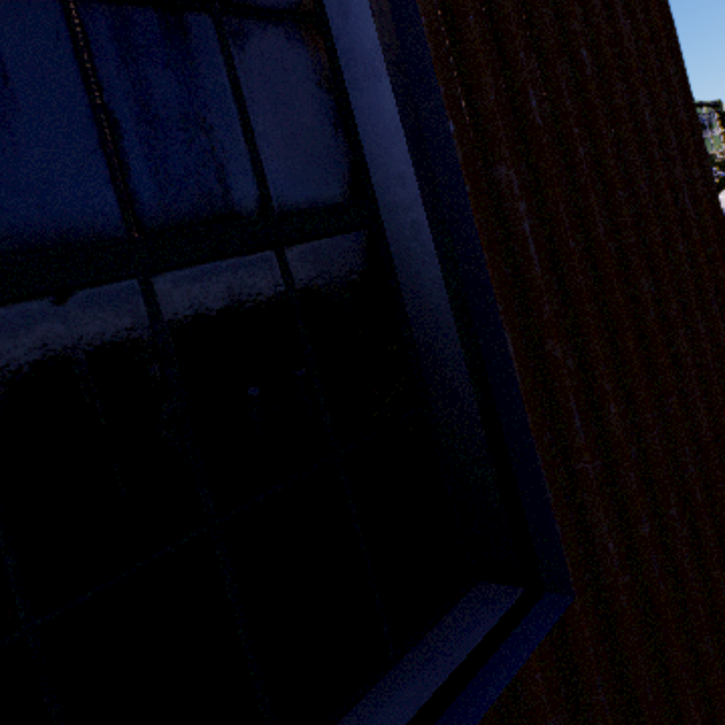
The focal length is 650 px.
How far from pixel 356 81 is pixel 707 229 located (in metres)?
1.43

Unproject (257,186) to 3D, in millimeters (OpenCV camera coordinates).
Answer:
(-161, -270, 945)

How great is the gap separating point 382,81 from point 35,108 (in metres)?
0.58

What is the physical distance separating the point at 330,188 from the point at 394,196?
0.13 m

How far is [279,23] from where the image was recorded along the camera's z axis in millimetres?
1007

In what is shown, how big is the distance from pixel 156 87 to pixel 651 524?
1.30 m

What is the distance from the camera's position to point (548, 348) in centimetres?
123

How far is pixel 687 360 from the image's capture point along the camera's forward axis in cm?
176

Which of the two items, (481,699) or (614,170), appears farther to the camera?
(614,170)

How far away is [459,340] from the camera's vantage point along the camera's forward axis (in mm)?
1121

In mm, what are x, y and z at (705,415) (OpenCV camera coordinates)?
(901, 124, 1804)

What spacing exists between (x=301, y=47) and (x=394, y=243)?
37 centimetres

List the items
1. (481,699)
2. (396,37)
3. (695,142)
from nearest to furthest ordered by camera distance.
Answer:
(481,699)
(396,37)
(695,142)

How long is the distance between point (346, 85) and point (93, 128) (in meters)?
0.51

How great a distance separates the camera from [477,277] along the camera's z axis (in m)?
1.13

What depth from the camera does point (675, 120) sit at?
1.96m

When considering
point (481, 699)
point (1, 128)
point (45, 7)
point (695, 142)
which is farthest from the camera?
point (695, 142)

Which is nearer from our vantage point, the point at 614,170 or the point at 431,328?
the point at 431,328

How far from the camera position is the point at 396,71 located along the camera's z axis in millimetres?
1070

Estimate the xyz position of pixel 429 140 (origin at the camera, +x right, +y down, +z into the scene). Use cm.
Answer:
(11, -39, 110)

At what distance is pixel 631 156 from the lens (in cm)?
166

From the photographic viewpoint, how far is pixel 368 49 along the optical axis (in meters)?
1.06
